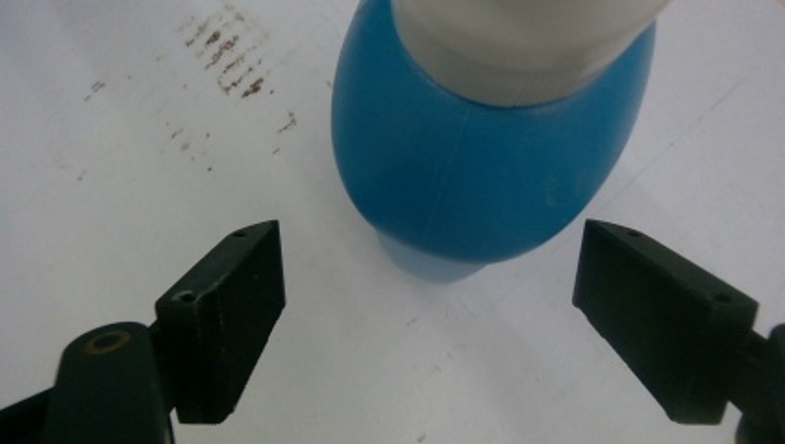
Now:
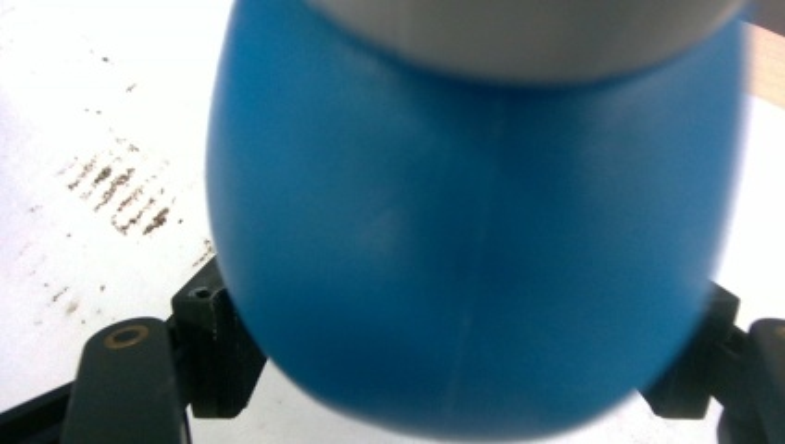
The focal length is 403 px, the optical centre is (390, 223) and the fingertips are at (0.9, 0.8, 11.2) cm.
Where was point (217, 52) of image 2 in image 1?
out of view
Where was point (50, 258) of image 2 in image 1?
[171, 102]
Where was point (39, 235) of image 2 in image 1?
[163, 82]
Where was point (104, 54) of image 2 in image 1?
out of view
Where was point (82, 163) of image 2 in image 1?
[197, 24]
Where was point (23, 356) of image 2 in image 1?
[151, 174]
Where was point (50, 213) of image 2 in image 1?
[171, 64]
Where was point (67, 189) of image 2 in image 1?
[185, 45]
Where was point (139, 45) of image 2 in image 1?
out of view
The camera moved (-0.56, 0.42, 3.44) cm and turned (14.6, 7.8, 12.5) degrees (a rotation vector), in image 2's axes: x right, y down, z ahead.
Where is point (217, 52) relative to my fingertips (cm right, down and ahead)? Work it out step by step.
Same point in image 1: out of view, so can't triangulate
Depth ≈ 25.0 cm
Right of the camera = (x - centre x) · depth / focal length = (217 - 390) · 25.0 / 403 = -10.7 cm
Down from the camera = (y - centre y) · depth / focal length = (52 - 223) · 25.0 / 403 = -10.6 cm
Offset = (right, down, depth) - fingertips = (-10.7, -10.6, 25.0) - (0.9, 0.8, 11.2) = (-11.6, -11.4, 13.8) cm
Between the fingers? no
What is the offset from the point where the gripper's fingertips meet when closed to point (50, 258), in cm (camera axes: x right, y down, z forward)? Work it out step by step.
Same point in image 1: (171, 102)
Lens distortion: small
Corrected for the turn = (171, 102) rotated by (-14.6, -7.8, -12.5) degrees = (90, 260)
Parallax in x = 90 - 50 = 40 px
Pixels from centre = 90 - 390 = -300 px
Depth = (focal length · move right - pixels from centre · move ahead) / parallax = (403 · (-0.56) - (-300) · 3.44) / 40 = (-225.68 - (-1032)) / 40 = 806.32 / 40 = 20.2 cm
Right of the camera ≈ -17.2 cm
Down from the camera ≈ 1.8 cm
Offset = (right, down, depth) - fingertips = (-17.2, 1.8, 20.2) - (0.9, 0.8, 11.2) = (-18.1, 1.0, 9.0) cm
Between the fingers? no
